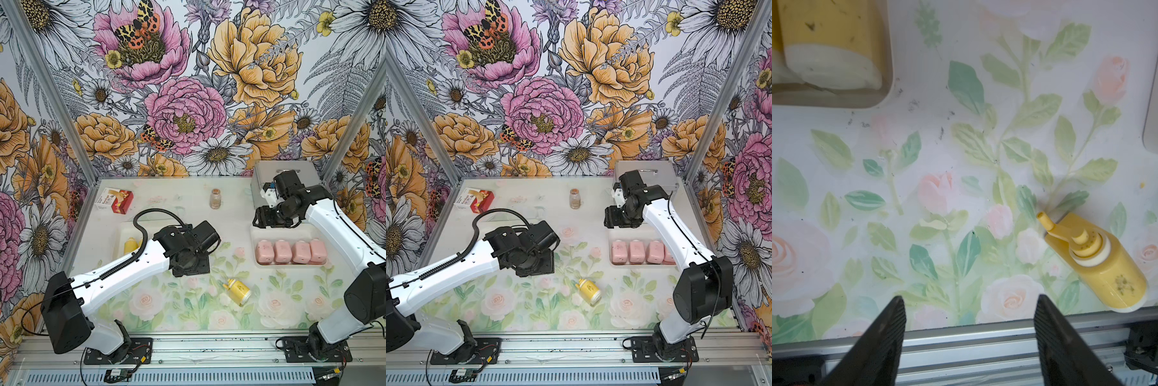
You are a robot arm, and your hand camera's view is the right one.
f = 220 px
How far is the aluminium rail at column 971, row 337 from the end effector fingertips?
Approximately 22.4 cm.
